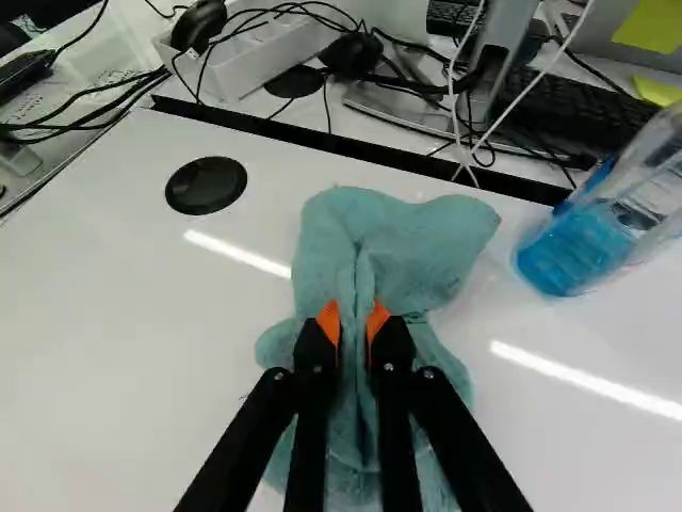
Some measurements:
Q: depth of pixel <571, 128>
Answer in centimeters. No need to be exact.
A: 29 cm
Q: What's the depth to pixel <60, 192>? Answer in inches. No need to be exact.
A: 11 in
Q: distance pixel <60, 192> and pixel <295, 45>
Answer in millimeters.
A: 363 mm
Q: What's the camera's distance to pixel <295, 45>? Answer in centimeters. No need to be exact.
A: 37 cm
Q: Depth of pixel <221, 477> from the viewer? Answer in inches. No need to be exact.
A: 3 in
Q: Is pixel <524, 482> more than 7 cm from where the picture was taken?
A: yes
